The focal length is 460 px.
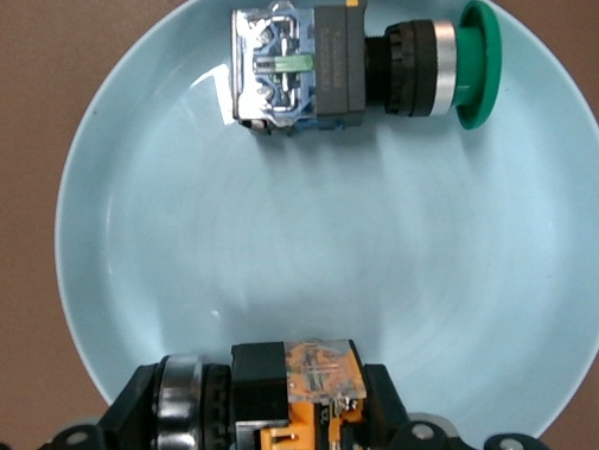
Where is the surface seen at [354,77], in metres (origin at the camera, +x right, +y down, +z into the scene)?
(0.016, -0.043, 0.133)

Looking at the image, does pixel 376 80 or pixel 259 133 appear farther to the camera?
pixel 259 133

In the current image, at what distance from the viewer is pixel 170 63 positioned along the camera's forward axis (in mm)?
153

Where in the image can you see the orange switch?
(319, 376)

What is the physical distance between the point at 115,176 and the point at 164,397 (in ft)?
0.25

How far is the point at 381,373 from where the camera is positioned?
14.7 cm

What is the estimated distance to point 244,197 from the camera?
166 millimetres

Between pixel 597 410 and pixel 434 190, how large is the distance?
103 mm

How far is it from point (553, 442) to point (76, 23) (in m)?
0.23

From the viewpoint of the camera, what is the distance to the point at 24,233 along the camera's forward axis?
0.17 m

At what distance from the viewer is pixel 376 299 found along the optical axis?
16.9cm

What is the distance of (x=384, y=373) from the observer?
0.484 ft

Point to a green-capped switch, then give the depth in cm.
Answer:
[350, 62], 13.3 cm

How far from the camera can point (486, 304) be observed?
169 millimetres

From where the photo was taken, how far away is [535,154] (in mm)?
158

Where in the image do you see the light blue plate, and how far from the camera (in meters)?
(384, 253), 0.168 meters

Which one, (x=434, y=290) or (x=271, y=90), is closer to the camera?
(x=271, y=90)

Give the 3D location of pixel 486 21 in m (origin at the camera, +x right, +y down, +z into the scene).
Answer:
(0.054, -0.058, 0.130)

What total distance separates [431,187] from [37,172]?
14.5cm
